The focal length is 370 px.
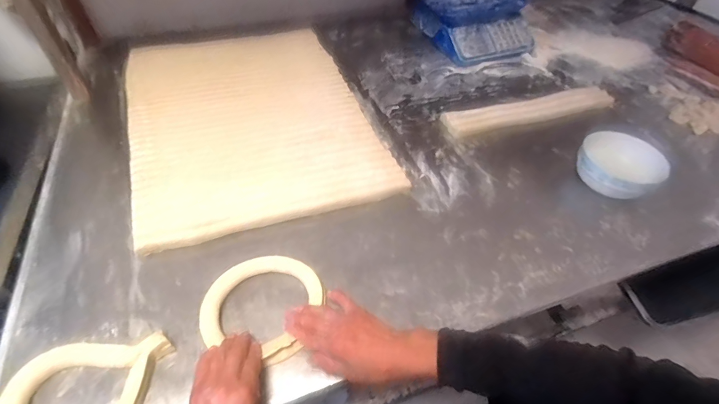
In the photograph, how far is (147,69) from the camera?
3.017 ft

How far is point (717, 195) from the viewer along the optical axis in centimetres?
75.5

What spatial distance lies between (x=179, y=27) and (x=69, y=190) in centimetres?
64.0

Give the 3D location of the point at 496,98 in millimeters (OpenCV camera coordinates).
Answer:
(354, -268, 945)

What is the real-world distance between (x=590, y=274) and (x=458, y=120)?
16.59 inches

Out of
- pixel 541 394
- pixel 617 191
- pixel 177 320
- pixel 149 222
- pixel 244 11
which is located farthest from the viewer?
pixel 244 11

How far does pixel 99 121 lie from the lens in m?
0.838

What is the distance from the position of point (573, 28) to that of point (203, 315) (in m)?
1.400

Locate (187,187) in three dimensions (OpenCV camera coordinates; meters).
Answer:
(-0.309, -0.026, 0.662)

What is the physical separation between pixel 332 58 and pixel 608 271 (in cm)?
80.5

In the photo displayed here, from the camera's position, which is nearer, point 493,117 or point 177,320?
point 177,320

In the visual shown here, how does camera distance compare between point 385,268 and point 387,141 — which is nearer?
point 385,268

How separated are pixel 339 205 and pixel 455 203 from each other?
21.9 centimetres

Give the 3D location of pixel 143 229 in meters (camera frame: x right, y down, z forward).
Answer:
(-0.353, 0.045, 0.598)

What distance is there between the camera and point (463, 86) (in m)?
0.971

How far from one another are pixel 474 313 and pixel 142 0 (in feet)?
3.680

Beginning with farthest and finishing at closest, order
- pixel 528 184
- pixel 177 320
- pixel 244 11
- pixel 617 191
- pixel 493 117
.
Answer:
pixel 244 11
pixel 493 117
pixel 528 184
pixel 617 191
pixel 177 320

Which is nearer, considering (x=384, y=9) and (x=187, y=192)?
(x=187, y=192)

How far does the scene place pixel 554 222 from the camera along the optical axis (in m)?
0.674

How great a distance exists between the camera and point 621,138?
0.729 metres

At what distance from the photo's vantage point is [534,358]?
1.303 feet

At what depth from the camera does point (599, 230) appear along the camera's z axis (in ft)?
2.178

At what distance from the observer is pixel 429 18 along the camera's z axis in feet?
3.496
